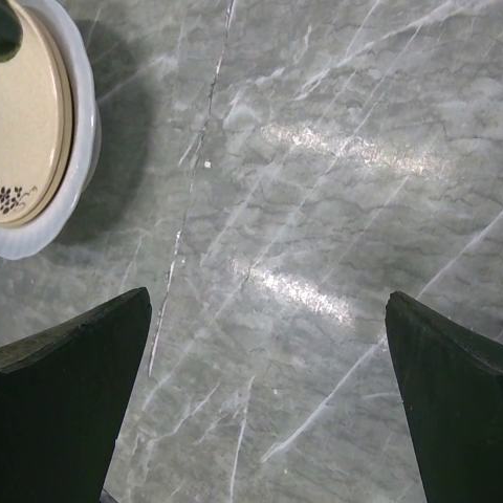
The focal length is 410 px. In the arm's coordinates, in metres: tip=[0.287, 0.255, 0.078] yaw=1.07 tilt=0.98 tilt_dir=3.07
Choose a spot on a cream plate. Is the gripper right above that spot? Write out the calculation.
Cream plate: pixel (0, 117)
Going straight down, the gripper lands at: (339, 284)
Gap right in the image ≈ -0.243 m
Gap up in the image ≈ 0.110 m
Image right, in the arm's axes = (cos(yaw), sin(yaw)) = (cos(1.07), sin(1.07)) = (0.480, 0.877)
Image up, in the arm's axes = (-sin(yaw), cos(yaw)) = (-0.877, 0.480)
Move = gap right × image right + gap up × image up = -0.243 × (0.480, 0.877) + 0.110 × (-0.877, 0.480) = (-0.213, -0.160) m
New position = tip + move = (0.287, 0.255) + (-0.213, -0.160) = (0.074, 0.095) m
Length of the move = √((-0.213)² + (-0.160)²) = 0.266 m
Lined up (within 0.02 m)? 0.266 ≥ 0.02, so no
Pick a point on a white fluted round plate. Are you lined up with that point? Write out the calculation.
White fluted round plate: pixel (23, 241)
Going straight down, the gripper lands at: (339, 284)
Gap right in the image ≈ -0.216 m
Gap up in the image ≈ 0.021 m
Image right, in the arm's axes = (cos(yaw), sin(yaw)) = (cos(1.07), sin(1.07)) = (0.480, 0.877)
Image up, in the arm's axes = (-sin(yaw), cos(yaw)) = (-0.877, 0.480)
Move = gap right × image right + gap up × image up = -0.216 × (0.480, 0.877) + 0.021 × (-0.877, 0.480) = (-0.122, -0.179) m
New position = tip + move = (0.287, 0.255) + (-0.122, -0.179) = (0.165, 0.076) m
Length of the move = √((-0.122)² + (-0.179)²) = 0.217 m
Lined up (within 0.02 m)? 0.217 ≥ 0.02, so no
